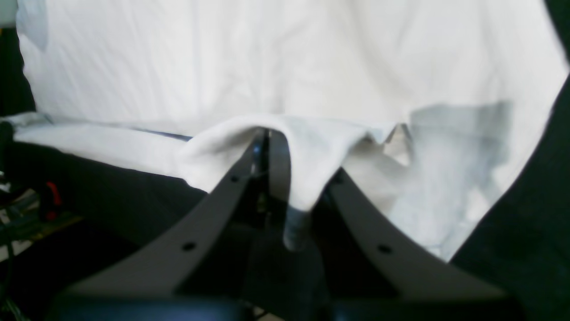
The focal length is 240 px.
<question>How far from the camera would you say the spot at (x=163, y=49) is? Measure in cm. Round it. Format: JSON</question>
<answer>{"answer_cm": 23}</answer>
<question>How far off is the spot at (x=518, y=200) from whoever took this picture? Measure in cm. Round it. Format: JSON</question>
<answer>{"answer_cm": 13}</answer>
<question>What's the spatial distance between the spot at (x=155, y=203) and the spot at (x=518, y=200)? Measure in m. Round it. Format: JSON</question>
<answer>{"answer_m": 0.38}</answer>
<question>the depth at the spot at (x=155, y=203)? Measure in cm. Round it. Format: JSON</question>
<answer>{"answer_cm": 34}</answer>
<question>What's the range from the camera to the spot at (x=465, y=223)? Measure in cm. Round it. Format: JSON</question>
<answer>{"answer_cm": 15}</answer>
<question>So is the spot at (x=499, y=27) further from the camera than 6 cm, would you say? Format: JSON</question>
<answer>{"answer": true}</answer>
